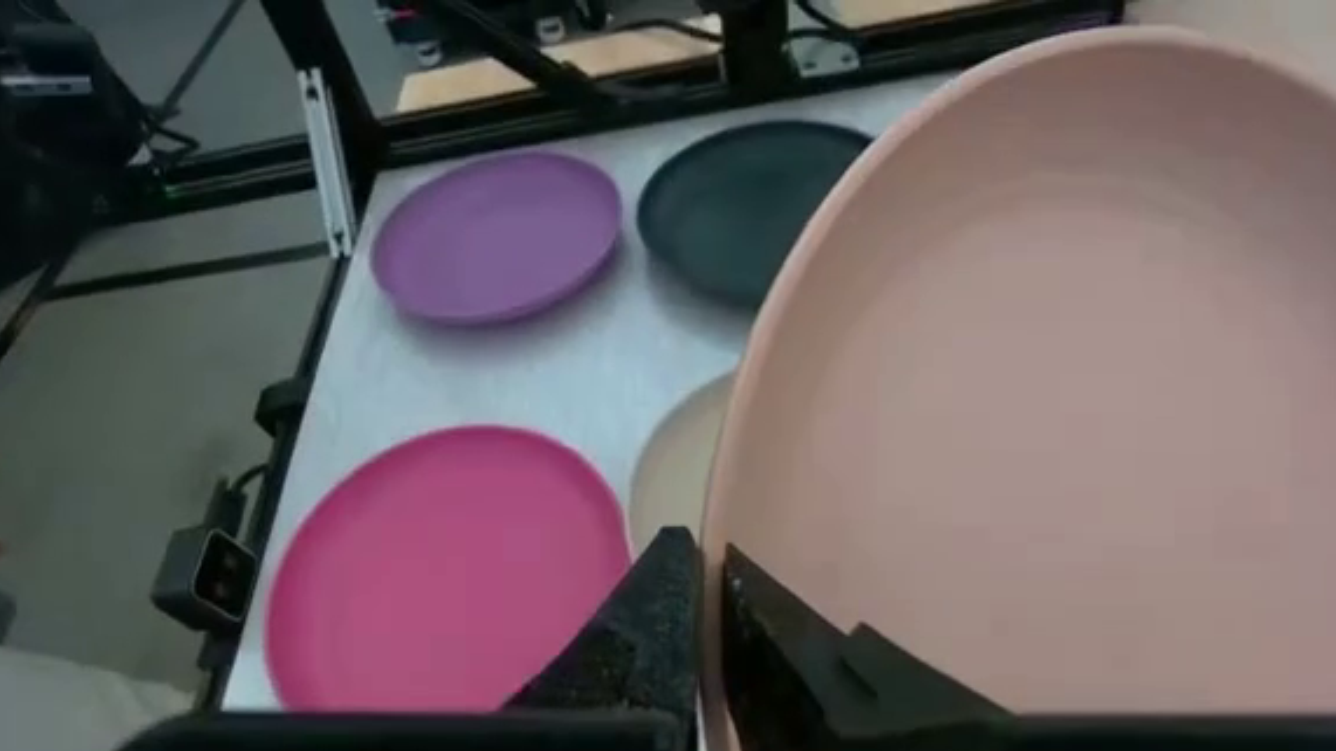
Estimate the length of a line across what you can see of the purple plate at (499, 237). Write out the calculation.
True size: about 19.0 cm
Edges: (377, 279), (618, 198)
Apparent size = sqrt((618 - 377)^2 + (279 - 198)^2) = 254 px
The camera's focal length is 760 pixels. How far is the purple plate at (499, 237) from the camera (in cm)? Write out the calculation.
Distance from the camera = focal length * true size / apparent size = 760 * 19.0 / 254 = 56.9 cm
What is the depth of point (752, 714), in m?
0.080
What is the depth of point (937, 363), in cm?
12.9
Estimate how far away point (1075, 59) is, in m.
0.121
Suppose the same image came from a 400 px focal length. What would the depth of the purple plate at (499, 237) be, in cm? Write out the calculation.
Distance from the camera = focal length * true size / apparent size = 400 * 19.0 / 254 = 29.9 cm
